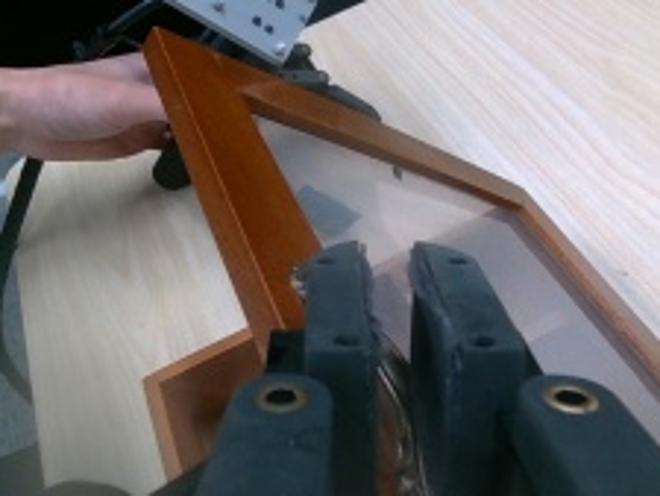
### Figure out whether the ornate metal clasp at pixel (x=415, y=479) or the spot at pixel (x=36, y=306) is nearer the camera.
ornate metal clasp at pixel (x=415, y=479)

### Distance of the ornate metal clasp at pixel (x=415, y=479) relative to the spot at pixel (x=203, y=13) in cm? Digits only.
26.5

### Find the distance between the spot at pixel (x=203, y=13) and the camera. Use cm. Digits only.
30.5

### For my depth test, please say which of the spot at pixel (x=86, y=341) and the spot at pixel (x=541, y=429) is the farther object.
spot at pixel (x=86, y=341)

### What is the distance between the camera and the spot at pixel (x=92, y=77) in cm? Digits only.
34.9

